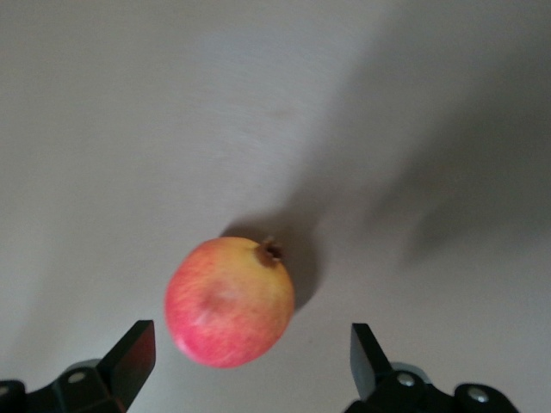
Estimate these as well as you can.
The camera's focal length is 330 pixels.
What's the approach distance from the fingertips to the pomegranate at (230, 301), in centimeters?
1
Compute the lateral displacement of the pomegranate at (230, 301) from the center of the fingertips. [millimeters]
left by 14
